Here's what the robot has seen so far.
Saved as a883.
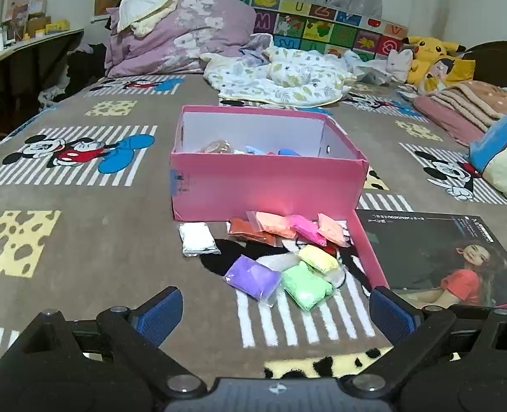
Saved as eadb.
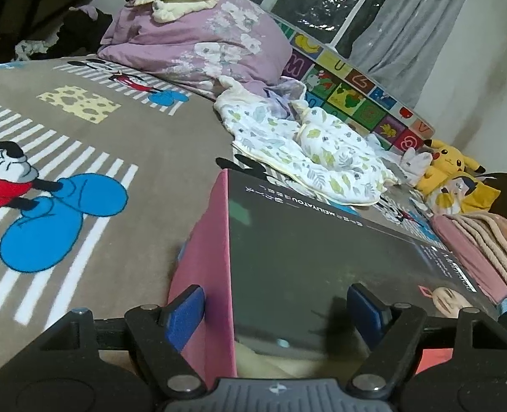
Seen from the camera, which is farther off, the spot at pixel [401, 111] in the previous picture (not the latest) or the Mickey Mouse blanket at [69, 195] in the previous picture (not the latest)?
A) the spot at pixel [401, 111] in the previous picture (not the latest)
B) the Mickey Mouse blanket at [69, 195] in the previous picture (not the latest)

A)

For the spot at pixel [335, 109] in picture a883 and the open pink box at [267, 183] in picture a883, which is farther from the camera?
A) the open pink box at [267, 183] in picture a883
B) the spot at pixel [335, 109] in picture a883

B)

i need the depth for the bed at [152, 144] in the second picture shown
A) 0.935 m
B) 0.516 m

B)

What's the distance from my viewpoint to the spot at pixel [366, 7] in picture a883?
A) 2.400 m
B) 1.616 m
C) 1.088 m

B)

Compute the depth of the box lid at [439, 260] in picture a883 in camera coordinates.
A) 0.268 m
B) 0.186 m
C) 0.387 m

C)

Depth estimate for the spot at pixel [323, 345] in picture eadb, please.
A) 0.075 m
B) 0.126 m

B)

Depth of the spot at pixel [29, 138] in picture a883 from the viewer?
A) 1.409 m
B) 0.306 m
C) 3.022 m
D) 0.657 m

D)

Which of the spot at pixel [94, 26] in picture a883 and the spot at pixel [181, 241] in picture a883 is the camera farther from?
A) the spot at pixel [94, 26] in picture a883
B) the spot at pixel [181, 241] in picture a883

A)

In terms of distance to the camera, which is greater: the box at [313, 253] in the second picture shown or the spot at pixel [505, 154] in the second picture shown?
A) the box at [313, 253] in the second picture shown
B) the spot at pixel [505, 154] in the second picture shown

B)

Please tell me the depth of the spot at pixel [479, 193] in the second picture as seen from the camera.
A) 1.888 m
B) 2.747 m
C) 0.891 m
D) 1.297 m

D)

